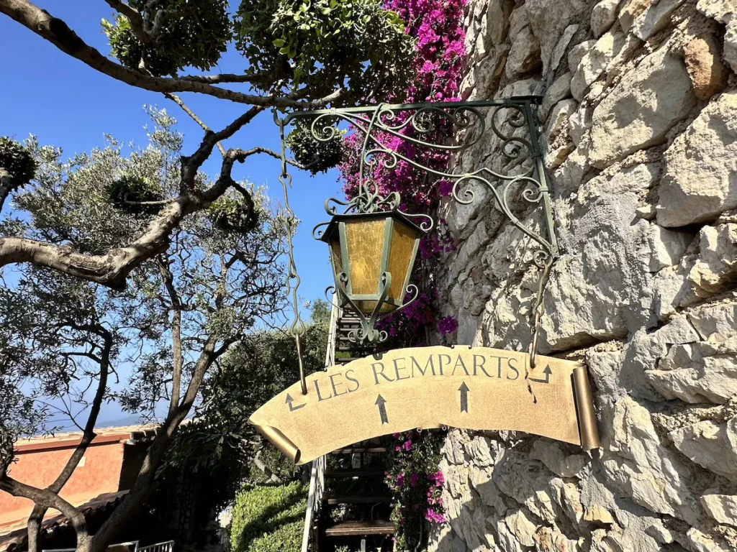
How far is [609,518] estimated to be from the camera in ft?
4.16

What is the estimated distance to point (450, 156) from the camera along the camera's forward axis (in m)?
3.48

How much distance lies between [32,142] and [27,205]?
128 centimetres

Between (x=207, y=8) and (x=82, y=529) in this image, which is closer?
(x=207, y=8)

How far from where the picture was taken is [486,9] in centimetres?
272

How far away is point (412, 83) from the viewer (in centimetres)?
427

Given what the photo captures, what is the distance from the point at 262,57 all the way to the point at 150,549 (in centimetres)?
970

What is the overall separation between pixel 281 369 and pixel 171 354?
232 centimetres

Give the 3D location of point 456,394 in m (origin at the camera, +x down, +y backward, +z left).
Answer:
(0.42, -1.40, -0.31)

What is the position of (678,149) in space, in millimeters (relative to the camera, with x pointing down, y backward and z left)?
(-363, -1127, -886)

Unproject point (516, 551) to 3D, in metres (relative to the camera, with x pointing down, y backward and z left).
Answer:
(1.29, -1.84, -0.69)

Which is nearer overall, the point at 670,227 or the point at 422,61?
the point at 670,227

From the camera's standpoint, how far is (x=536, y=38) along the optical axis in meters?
2.03

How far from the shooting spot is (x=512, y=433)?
2.02m

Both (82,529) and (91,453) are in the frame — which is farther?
(91,453)

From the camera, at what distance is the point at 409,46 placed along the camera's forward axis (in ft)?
12.9

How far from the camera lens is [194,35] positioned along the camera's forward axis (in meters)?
4.29

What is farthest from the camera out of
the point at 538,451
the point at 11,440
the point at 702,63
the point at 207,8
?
the point at 11,440

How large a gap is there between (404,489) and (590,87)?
138 inches

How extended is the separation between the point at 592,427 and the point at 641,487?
0.64ft

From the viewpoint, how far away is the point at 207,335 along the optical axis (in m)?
7.31

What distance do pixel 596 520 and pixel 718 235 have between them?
38.7 inches

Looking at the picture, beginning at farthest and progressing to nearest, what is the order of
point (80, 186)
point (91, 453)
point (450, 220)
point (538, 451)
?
point (91, 453), point (80, 186), point (450, 220), point (538, 451)
